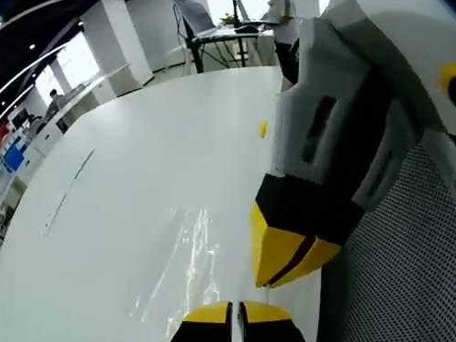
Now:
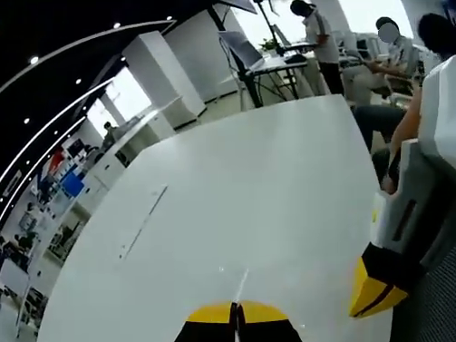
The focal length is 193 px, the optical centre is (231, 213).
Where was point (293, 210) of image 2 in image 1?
[211, 169]
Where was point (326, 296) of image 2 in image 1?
[242, 259]
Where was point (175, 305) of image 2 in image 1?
[92, 271]
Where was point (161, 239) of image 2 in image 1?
[83, 204]
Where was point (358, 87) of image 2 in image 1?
hidden
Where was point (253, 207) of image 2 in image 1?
[171, 166]
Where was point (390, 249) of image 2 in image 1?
moved
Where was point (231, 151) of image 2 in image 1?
[161, 114]
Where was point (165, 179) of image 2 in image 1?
[95, 143]
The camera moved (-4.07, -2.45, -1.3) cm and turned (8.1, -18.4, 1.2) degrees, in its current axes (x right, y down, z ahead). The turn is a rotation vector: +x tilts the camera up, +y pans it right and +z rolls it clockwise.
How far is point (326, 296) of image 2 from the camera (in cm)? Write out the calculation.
In image 1: (242, 259)
Lens distortion: too large to triangulate
Depth ≈ 21.4 cm
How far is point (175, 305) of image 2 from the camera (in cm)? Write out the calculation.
In image 1: (92, 271)
Lens distortion: too large to triangulate
Depth ≈ 30.4 cm
